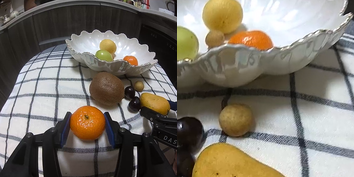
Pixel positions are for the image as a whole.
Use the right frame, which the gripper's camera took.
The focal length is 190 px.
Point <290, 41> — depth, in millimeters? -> It's 242 millimeters away.
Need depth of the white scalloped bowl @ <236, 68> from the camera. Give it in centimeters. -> I'd say 12.8 centimeters.
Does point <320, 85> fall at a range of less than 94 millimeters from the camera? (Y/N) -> N
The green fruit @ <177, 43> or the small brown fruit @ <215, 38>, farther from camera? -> The small brown fruit, by depth.
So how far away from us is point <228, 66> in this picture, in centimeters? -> 12.4 centimeters, roughly.
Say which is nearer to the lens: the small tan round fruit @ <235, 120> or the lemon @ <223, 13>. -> The small tan round fruit is nearer the lens.
